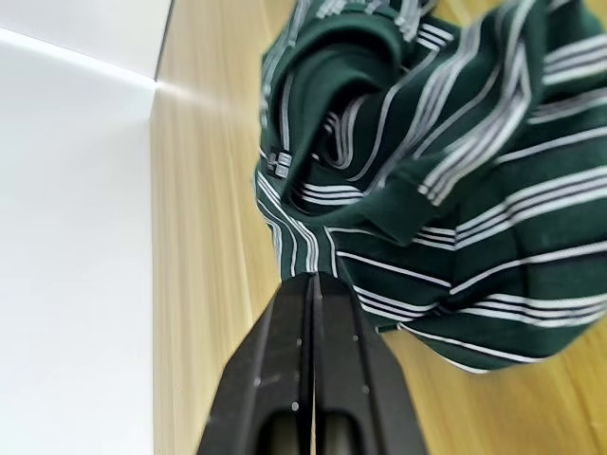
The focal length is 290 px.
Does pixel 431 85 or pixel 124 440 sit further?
pixel 124 440

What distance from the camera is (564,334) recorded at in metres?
0.094

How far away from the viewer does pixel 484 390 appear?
0.376 ft

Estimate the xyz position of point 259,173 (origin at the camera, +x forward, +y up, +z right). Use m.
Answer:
(0.187, 0.047, -0.031)

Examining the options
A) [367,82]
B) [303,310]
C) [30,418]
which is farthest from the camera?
[30,418]

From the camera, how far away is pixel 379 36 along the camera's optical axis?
129mm

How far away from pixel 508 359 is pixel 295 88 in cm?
16.1

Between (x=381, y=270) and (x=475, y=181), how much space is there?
0.162ft

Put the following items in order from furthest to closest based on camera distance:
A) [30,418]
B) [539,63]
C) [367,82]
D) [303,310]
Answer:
[30,418] > [367,82] > [539,63] > [303,310]

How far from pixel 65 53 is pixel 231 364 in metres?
0.975

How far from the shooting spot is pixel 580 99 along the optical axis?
0.093 meters

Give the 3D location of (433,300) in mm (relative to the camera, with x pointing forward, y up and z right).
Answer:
(122, -23, 54)

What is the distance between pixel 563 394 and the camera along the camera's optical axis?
0.096 metres

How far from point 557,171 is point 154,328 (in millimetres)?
646

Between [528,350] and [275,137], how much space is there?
160mm

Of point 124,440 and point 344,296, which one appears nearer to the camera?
point 344,296

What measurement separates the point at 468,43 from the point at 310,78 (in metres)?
0.073

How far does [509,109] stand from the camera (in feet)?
0.330

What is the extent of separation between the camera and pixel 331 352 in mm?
60

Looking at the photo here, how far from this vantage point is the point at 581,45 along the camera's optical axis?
0.298 feet

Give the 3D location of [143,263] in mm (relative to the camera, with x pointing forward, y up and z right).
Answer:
(617, -36, -349)

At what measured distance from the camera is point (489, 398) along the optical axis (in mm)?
113
